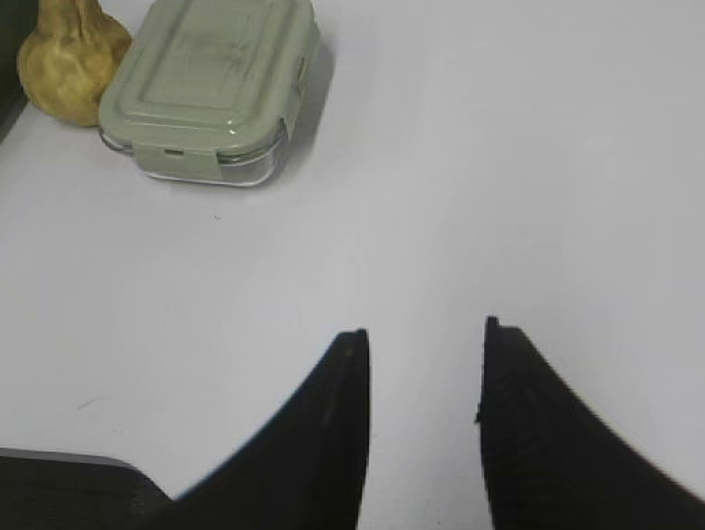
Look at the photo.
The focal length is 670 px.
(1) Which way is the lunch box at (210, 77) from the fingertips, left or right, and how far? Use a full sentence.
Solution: The arm's lateral step to align the jaws with the lunch box at (210, 77) is 4.6 inches left.
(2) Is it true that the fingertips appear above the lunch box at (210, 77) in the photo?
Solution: No.
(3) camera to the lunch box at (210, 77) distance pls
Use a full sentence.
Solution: Judging by eye, the lunch box at (210, 77) is 15.0 inches from the camera.
